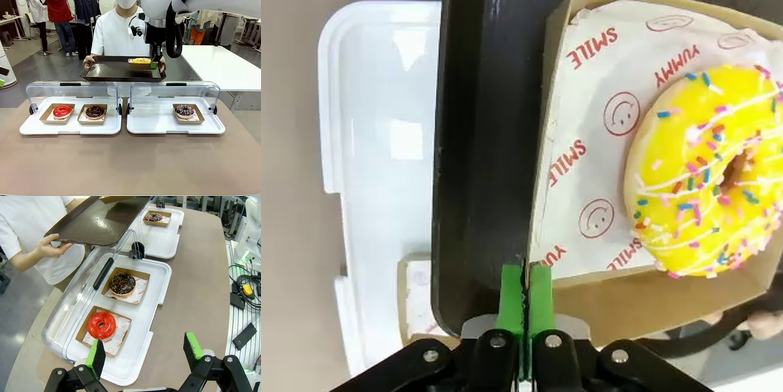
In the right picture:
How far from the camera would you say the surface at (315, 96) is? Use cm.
37.3 cm

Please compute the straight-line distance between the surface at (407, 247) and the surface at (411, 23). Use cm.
23.1 cm

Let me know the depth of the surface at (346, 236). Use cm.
41.2 cm

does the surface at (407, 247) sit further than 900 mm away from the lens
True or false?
False

